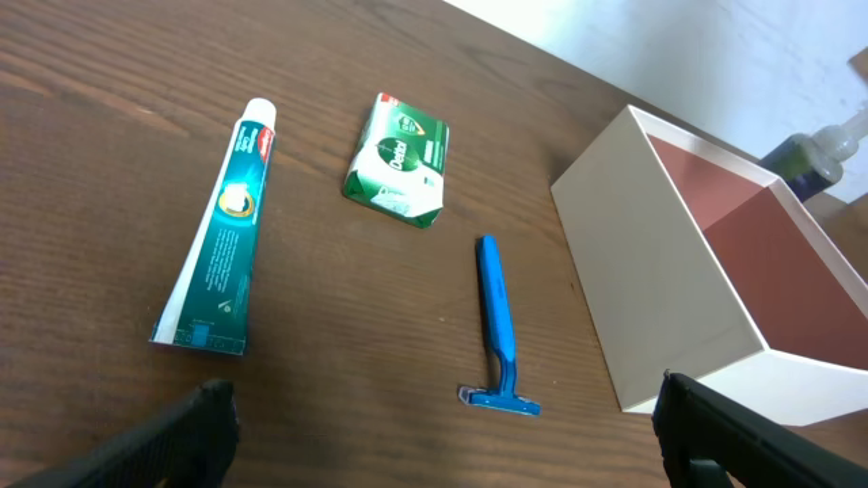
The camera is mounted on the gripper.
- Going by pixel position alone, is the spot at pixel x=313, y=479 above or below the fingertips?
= Below.
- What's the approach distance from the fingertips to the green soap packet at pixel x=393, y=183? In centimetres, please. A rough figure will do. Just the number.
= 17
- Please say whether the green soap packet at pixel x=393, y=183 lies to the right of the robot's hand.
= No.
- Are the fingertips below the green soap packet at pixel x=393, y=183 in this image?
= Yes.
